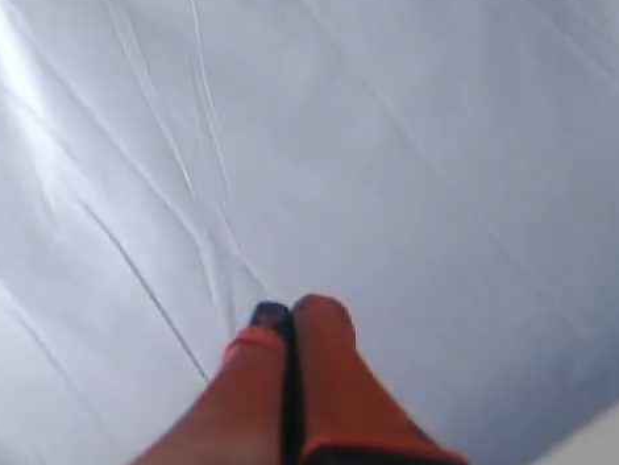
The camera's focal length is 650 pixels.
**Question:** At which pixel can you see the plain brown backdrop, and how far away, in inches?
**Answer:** plain brown backdrop not visible

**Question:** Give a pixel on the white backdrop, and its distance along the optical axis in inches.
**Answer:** column 300, row 82, 29.2 in

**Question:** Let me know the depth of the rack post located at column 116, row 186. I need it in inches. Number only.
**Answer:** not in the image

